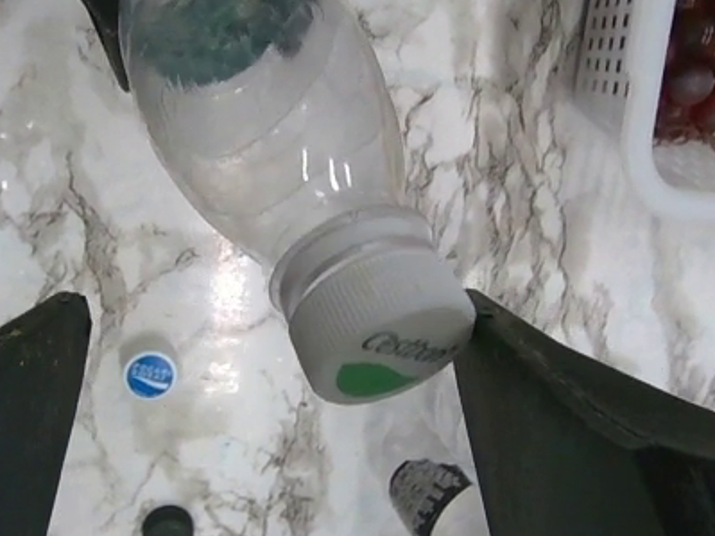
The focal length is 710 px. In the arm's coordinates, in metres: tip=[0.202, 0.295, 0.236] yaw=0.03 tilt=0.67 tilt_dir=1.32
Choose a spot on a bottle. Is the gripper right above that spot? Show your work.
Bottle: pixel (251, 65)
Going straight down, the gripper lands at: (266, 306)
Offset right in the image ≈ -0.002 m
Offset up in the image ≈ 0.049 m
Image right, in the arm's axes = (cos(yaw), sin(yaw)) = (cos(0.03), sin(0.03)) = (1.000, 0.030)
Image up, in the arm's axes = (-sin(yaw), cos(yaw)) = (-0.030, 1.000)
Move = offset right * image right + offset up * image up = -0.002 * (1.000, 0.030) + 0.049 * (-0.030, 1.000) = (-0.003, 0.049) m
New position = tip + move = (0.202, 0.295) + (-0.003, 0.049) = (0.199, 0.344) m
Length of the move = sqrt((-0.003)^2 + 0.049^2) = 0.049 m
Lined up (within 0.02 m)? 0.049 >= 0.02, so no
